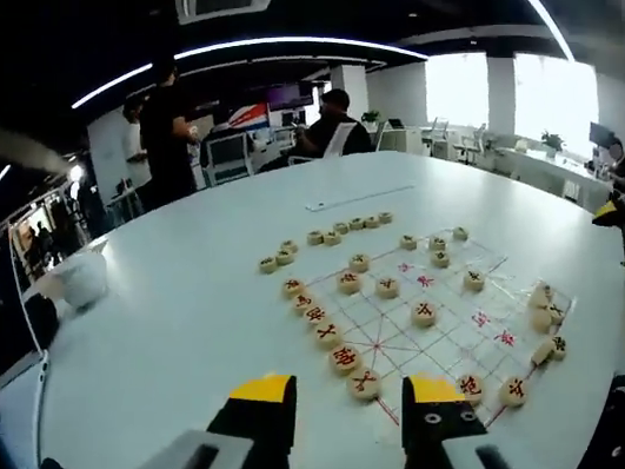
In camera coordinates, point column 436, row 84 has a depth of 13.4 ft.
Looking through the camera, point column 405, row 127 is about 12.4 ft away.
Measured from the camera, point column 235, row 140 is 8.1 ft away.
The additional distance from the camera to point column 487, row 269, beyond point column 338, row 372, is 0.3 ft.
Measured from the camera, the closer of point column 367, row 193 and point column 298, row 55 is point column 367, row 193.
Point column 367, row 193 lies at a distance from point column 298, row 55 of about 17.3 ft.
